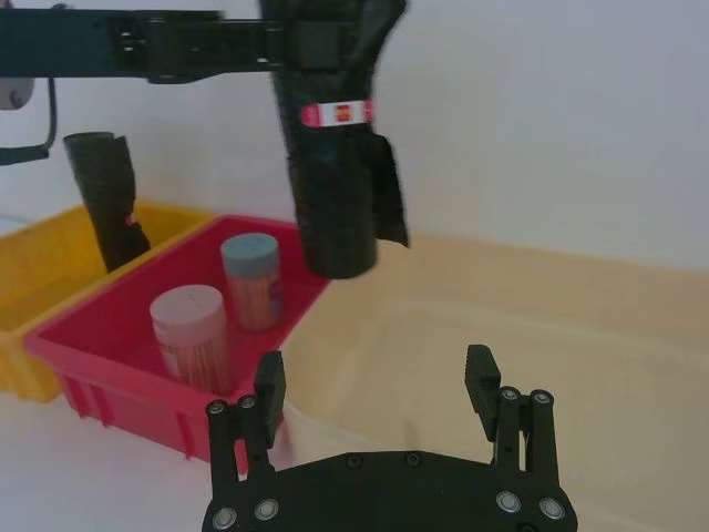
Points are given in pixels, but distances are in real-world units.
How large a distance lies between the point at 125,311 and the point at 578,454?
0.37 meters

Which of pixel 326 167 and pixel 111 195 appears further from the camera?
pixel 111 195

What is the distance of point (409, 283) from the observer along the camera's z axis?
0.45 metres

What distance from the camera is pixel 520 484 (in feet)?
0.34

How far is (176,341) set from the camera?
296mm

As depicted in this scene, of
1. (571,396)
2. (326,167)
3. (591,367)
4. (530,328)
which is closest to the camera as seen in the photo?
(326,167)

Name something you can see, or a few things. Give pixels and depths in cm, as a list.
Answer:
- red-and-white label [336, 112]: 20.1 cm

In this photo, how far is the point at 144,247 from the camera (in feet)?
1.55

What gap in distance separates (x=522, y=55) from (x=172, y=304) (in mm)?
325

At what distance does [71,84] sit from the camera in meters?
0.50

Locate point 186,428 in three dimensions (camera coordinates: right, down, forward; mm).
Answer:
(-106, 103, 273)

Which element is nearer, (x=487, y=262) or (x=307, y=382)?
(x=307, y=382)

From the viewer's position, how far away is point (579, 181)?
36.5cm

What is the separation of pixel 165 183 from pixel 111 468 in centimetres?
33.1

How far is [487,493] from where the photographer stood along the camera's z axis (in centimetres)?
10.1

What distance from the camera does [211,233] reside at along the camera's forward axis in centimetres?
45.8

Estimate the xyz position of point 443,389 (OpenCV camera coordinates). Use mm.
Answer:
(71, 100, 351)

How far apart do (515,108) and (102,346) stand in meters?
0.39
